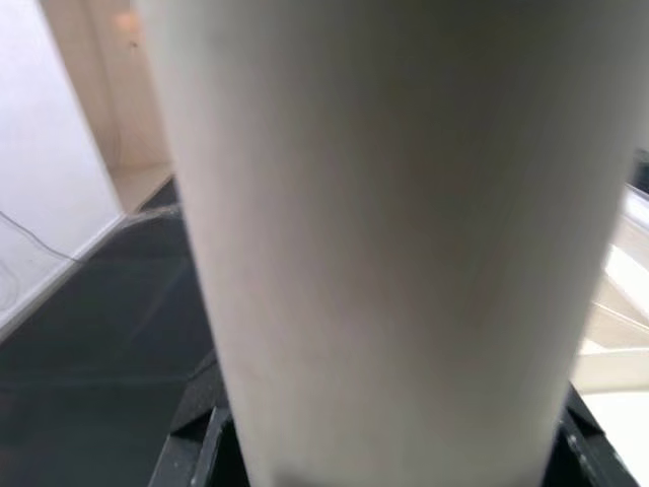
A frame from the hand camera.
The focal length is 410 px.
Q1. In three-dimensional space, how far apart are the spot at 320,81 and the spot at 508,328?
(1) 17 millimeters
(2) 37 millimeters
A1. (2) 37 millimeters

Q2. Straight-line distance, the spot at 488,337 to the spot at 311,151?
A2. 32 millimeters

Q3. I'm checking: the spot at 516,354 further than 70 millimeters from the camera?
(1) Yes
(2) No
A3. (2) No

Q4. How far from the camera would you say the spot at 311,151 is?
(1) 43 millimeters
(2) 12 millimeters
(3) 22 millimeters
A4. (1) 43 millimeters

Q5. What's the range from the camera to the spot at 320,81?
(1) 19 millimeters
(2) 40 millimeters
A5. (2) 40 millimeters

